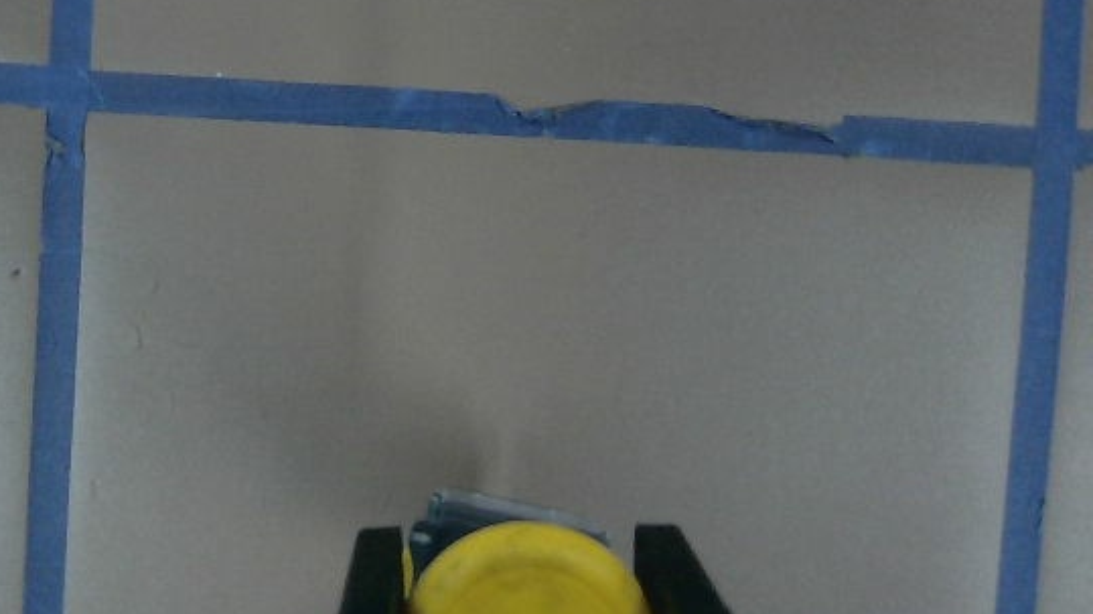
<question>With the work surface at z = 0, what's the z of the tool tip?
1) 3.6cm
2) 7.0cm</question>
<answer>2) 7.0cm</answer>
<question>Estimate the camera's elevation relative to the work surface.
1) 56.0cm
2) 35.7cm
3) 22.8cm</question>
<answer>3) 22.8cm</answer>
